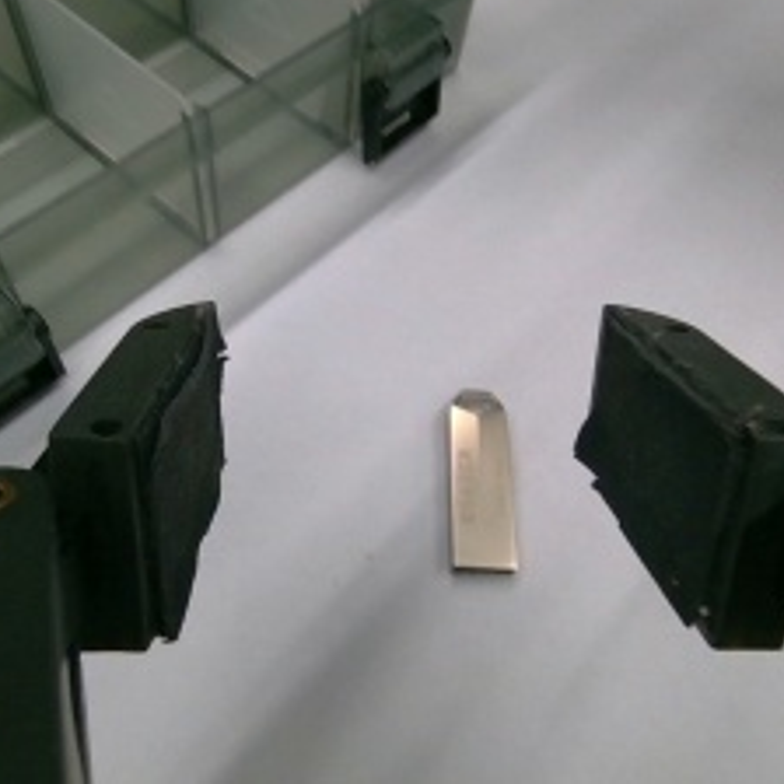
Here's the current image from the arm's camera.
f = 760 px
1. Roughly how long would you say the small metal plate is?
Probably 37 mm.
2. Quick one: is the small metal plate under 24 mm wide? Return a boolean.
True
